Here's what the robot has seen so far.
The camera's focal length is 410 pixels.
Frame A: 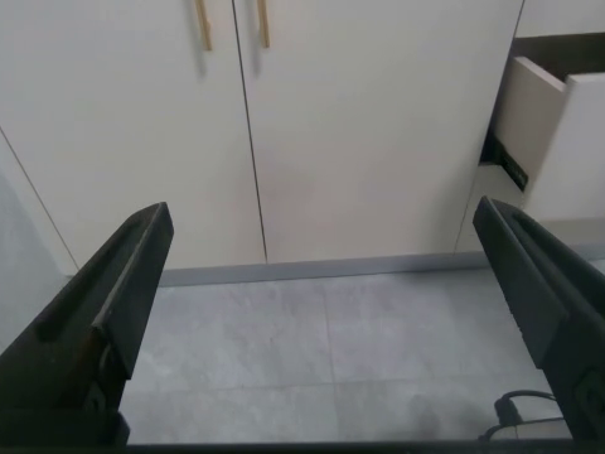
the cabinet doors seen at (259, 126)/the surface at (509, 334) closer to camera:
The cabinet doors seen at (259, 126)
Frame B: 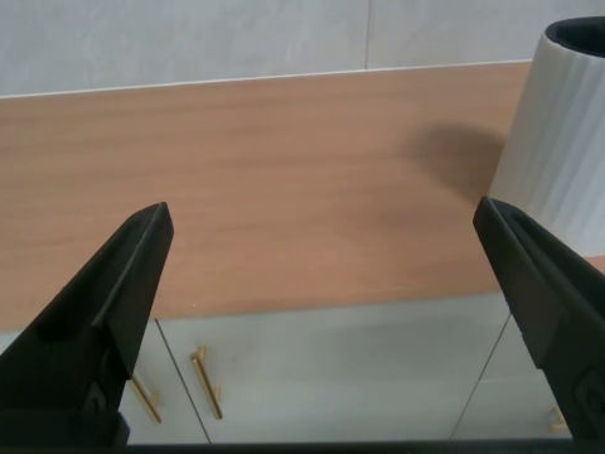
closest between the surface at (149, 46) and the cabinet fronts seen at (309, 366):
The cabinet fronts seen at (309, 366)
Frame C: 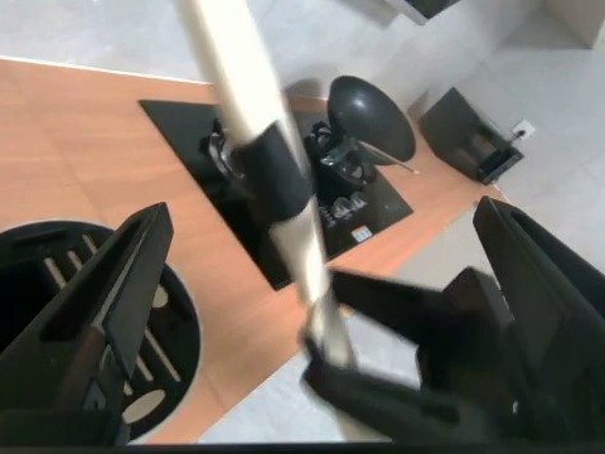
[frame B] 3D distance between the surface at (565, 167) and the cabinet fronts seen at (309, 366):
0.341m
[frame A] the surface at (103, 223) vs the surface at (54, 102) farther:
The surface at (103, 223)
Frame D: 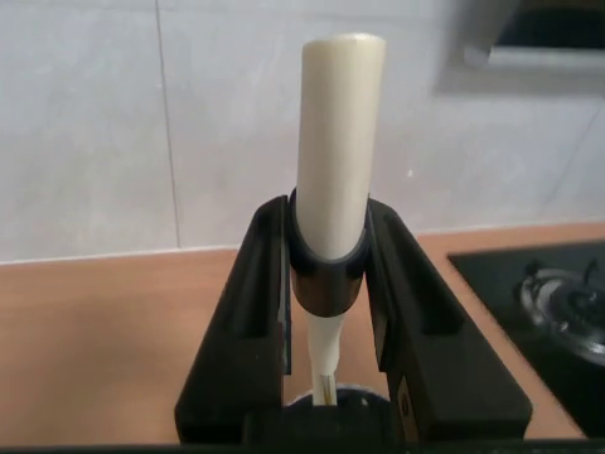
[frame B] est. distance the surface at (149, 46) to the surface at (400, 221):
0.620m
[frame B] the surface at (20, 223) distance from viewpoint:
0.495m
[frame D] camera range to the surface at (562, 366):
0.550m
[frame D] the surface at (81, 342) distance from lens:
0.539m
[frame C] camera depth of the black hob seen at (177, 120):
0.749m
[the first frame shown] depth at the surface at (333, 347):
0.858m
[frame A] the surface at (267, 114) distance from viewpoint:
0.666m
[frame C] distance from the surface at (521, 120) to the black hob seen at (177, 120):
1.261m
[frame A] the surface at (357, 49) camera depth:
0.610m
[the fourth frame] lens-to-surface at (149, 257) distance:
0.690m
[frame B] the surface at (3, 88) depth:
0.812m
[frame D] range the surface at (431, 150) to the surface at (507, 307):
0.303m
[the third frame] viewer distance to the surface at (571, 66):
1.362m
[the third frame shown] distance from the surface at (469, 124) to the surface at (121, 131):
1.174m
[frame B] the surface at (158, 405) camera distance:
0.520m
